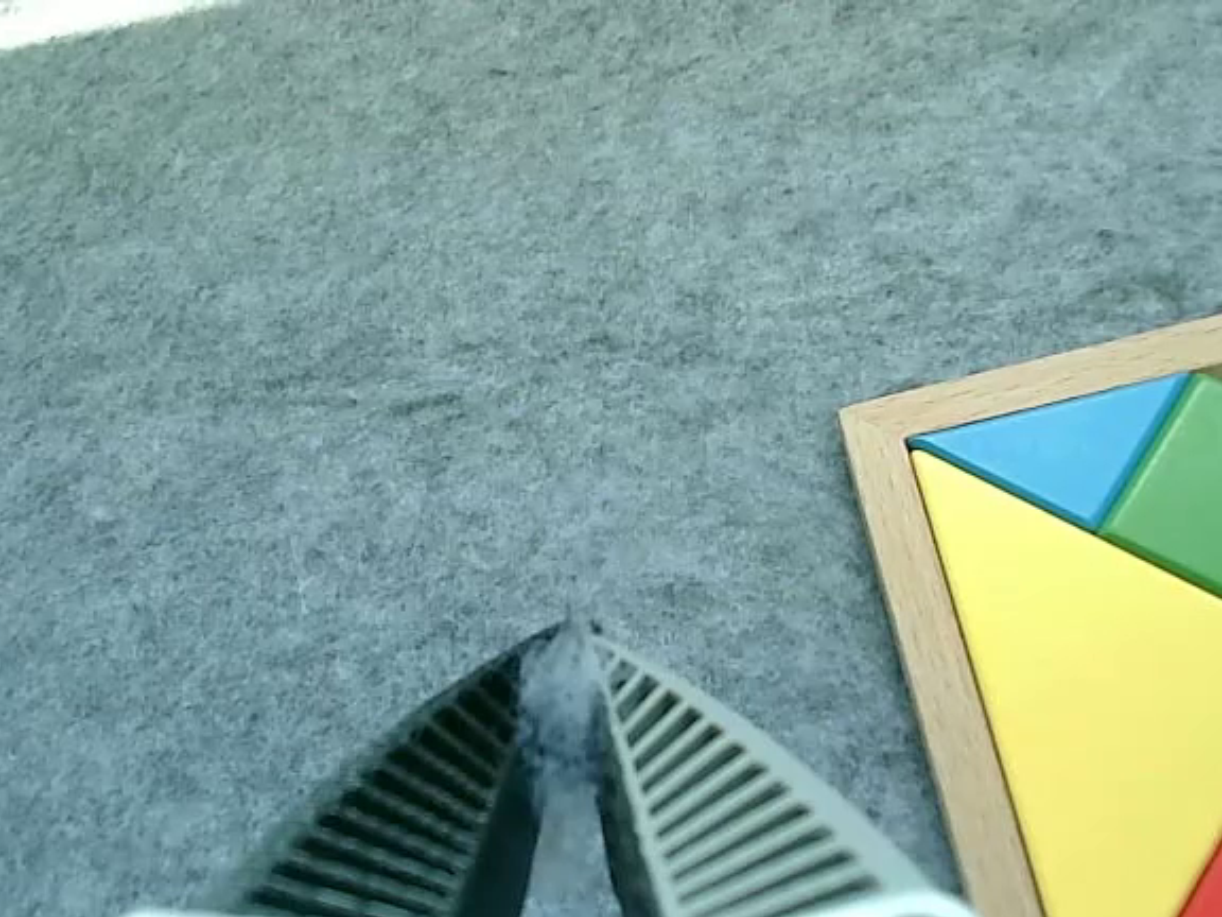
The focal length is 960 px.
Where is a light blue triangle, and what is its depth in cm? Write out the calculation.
Location: (1066, 455)
Edge pixels: (1048, 406), (1076, 522)
Apparent size = √((1076 − 1048)² + (522 − 406)²) = 119 px
True size ≈ 2.2 cm
Distance from the camera = focal length × true size / apparent size = 960 × 2.2 / 119 = 17.7 cm
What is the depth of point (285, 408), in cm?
22.9
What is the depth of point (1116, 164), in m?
0.193
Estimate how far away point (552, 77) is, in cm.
24.8
